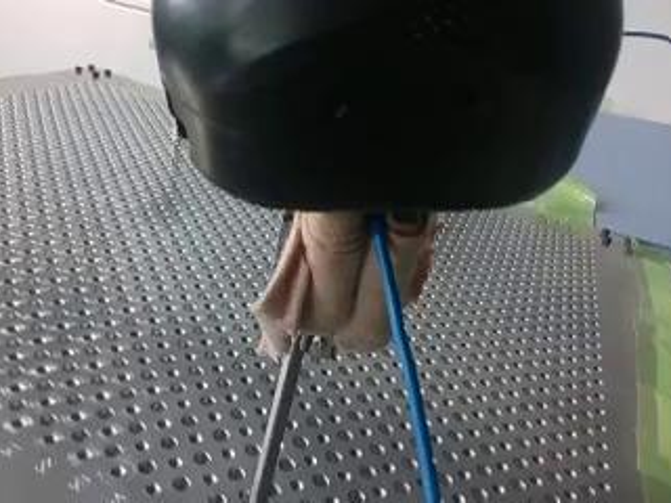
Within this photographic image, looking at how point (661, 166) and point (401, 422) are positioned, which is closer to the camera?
point (401, 422)

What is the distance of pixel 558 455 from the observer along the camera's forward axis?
39.6cm

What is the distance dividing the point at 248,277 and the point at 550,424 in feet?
0.81

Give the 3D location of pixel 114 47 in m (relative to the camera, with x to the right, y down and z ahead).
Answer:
(-0.502, -0.464, 1.452)

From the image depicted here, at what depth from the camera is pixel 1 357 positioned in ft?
1.18

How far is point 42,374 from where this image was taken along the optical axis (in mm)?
356

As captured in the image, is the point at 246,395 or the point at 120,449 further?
the point at 246,395

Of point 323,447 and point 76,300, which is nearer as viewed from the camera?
point 323,447

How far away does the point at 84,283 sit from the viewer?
0.45m

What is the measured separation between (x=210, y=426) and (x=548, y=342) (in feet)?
0.98

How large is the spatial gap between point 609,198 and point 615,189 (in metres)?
0.04

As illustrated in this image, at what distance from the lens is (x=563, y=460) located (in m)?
0.39

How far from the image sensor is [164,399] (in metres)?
0.36

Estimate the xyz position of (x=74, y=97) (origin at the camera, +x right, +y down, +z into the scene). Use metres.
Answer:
(-0.340, -0.200, 0.828)

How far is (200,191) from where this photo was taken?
645 mm

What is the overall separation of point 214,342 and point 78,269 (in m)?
0.13

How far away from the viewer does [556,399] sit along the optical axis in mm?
450

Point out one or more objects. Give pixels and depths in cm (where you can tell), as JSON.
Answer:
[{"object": "post", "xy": [277, 418], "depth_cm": 27.0}, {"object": "blue cable", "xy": [401, 346]}]
